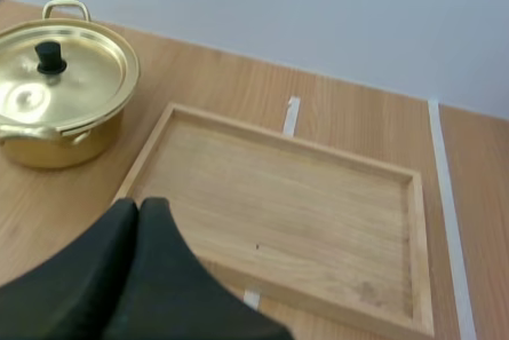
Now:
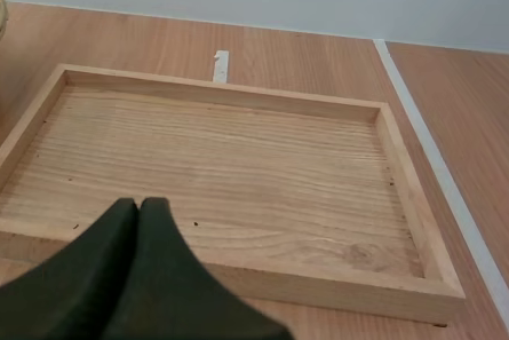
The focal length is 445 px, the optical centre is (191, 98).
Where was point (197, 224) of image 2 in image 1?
[258, 247]
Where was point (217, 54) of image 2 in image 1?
[291, 100]
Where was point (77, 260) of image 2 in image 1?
on the gripper
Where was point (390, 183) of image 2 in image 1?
[406, 239]
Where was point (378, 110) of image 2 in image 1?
[410, 177]
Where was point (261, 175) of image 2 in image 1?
[308, 217]
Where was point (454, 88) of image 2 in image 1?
[489, 160]
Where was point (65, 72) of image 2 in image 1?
[174, 110]
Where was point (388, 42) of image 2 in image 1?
[441, 105]
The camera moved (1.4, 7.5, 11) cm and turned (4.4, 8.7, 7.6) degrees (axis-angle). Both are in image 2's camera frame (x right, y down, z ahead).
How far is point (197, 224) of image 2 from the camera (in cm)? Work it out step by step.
Same point in image 1: (258, 247)
Lens distortion: small
With the camera's turn undone = (258, 247) rotated by (-4.4, -8.7, -7.6) degrees = (213, 278)
Parallax in y = 278 - 224 = 54 px
Pixels from centre = 278 - 98 = 180 px
Depth = (focal length * move down - pixels from centre * move ahead) / parallax = (445 * 7.5 - 180 * 11) / 54 = (3337.5 - 1980) / 54 = 1357.5 / 54 = 25.1 cm
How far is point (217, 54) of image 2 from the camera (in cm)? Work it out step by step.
Same point in image 1: (291, 100)
Lens distortion: small
With the camera's turn undone = (291, 100) rotated by (-4.4, -8.7, -7.6) degrees = (224, 125)
Parallax in y = 125 - 54 = 71 px
Pixels from centre = 125 - 98 = 27 px
Depth = (focal length * move down - pixels from centre * move ahead) / parallax = (445 * 7.5 - 27 * 11) / 71 = (3337.5 - 297) / 71 = 3040.5 / 71 = 42.8 cm
